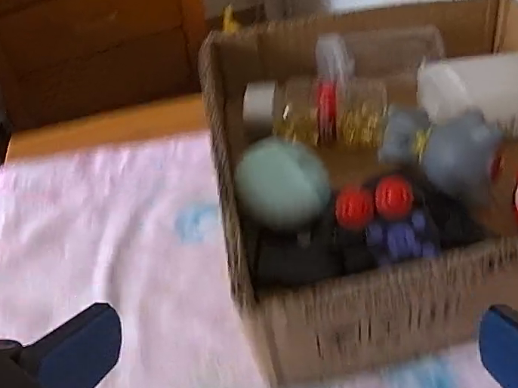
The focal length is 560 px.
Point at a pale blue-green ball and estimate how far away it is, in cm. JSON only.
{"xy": [283, 189], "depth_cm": 30.5}
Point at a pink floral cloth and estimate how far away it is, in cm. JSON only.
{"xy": [119, 226], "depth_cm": 35.7}
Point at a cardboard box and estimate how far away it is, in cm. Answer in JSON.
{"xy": [380, 318], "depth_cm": 23.8}
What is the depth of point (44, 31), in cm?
99.8
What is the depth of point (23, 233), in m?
0.355
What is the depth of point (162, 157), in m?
0.405
